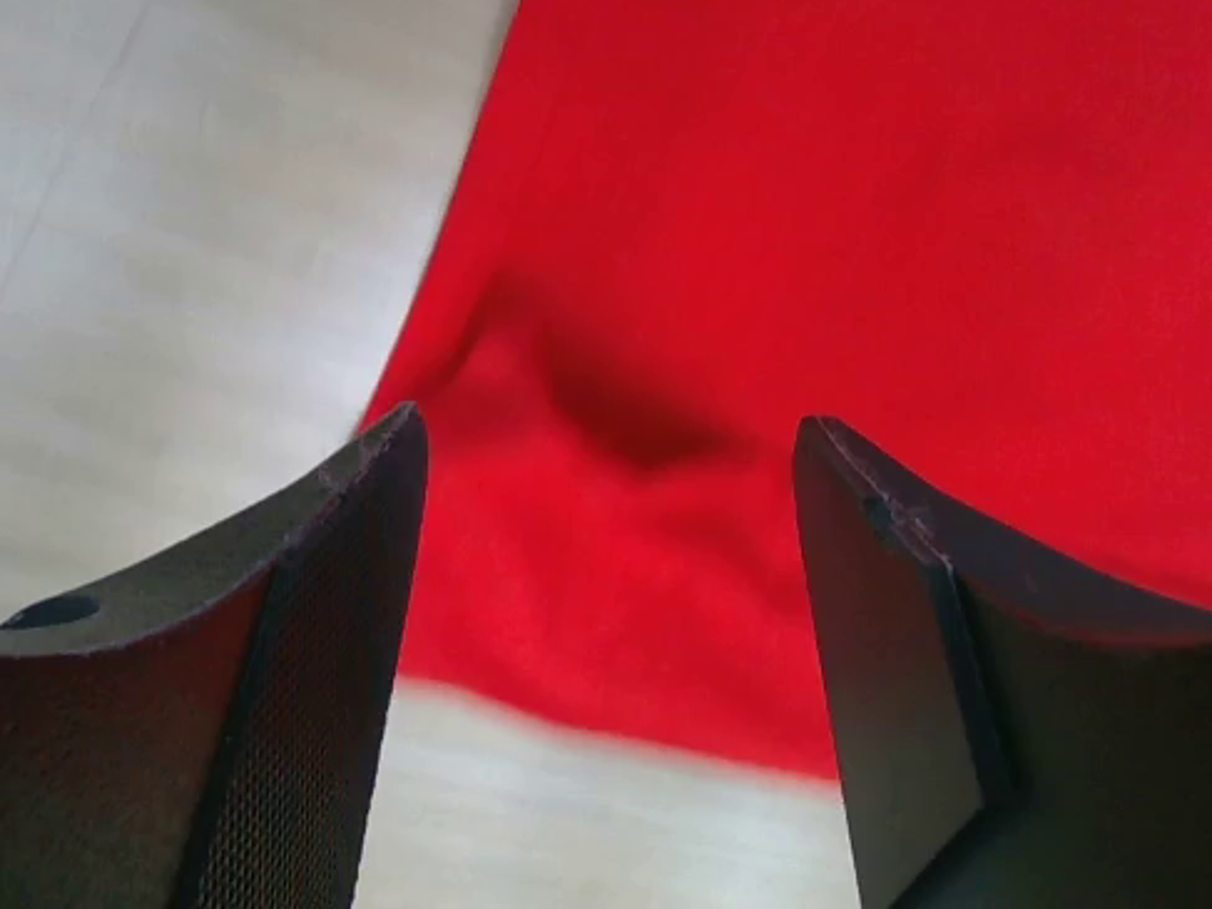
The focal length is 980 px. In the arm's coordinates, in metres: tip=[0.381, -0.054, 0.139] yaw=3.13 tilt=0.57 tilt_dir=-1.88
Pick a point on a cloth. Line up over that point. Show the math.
Cloth: at (961, 98)
Going straight down, the gripper lands at: (534, 237)
Offset right in the picture ≈ 0.120 m
Offset up in the picture ≈ 0.034 m
Picture right, in the arm's axes = (cos(yaw), sin(yaw)) = (cos(3.13), sin(3.13)) = (-1.000, 0.012)
Picture up, in the arm's axes = (-sin(yaw), cos(yaw)) = (-0.012, -1.000)
Move = offset right × picture right + offset up × picture up = 0.120 × (-1.000, 0.012) + 0.034 × (-0.012, -1.000) = (-0.120, -0.033) m
Target = tip + move = (0.381, -0.054) + (-0.120, -0.033) = (0.261, -0.087) m
Length of the move = √((-0.120)² + (-0.033)²) = 0.124 m
Already lined up (within 0.02 m)? 0.124 ≥ 0.02, so no
